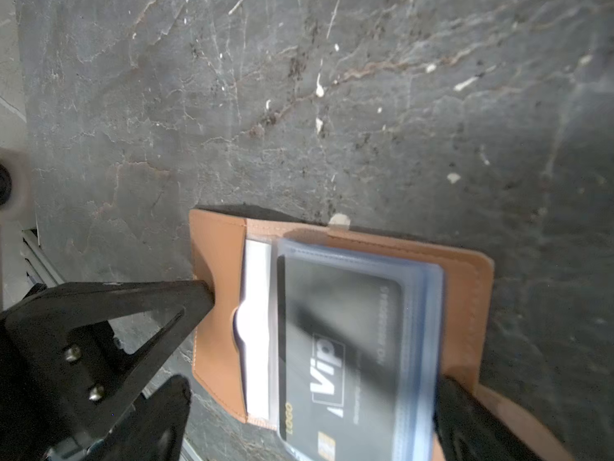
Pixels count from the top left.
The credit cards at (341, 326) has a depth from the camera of 10.4 centimetres.
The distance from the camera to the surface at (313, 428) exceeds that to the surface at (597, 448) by 4.5 centimetres.
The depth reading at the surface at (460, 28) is 8.2 centimetres.
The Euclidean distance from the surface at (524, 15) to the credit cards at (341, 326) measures 10.3 centimetres.
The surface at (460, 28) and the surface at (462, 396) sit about 10.2 centimetres from each other.
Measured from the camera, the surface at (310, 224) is 12.3 centimetres away.
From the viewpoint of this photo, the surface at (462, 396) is 8.1 centimetres away.
